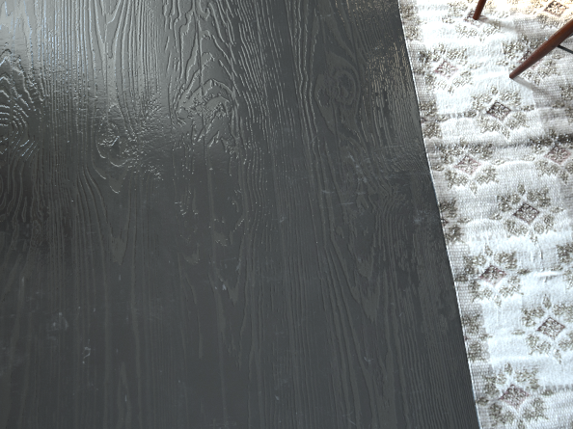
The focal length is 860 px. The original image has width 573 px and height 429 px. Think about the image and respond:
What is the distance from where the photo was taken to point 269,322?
5.88 ft

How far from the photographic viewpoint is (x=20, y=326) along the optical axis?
1821 mm

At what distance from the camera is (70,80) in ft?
6.88

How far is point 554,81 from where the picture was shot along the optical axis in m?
2.01

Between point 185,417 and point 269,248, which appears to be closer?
point 185,417

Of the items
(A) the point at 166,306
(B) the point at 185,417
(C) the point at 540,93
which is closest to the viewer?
(B) the point at 185,417

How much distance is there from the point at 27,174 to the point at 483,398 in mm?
1134

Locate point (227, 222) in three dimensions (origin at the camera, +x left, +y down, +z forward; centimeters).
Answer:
(13, 2, 190)

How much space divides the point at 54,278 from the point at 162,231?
256 millimetres

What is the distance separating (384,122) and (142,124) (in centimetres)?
57

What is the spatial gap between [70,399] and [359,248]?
2.25 ft

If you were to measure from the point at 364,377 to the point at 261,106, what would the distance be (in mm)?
694

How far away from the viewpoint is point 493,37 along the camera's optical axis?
2076 millimetres

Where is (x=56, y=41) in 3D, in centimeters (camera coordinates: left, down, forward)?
(57, -43, 215)

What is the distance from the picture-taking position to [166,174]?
1965mm

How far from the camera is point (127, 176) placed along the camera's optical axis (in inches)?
77.5

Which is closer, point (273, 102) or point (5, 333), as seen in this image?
point (5, 333)

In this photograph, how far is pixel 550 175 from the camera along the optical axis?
74.7 inches

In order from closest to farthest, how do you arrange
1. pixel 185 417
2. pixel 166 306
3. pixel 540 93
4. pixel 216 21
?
pixel 185 417 → pixel 166 306 → pixel 540 93 → pixel 216 21

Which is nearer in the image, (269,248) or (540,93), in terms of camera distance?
(269,248)

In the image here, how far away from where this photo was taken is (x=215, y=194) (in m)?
1.93

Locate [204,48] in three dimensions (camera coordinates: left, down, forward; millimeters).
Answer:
(203, -406, 2116)

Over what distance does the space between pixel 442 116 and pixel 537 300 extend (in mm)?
486
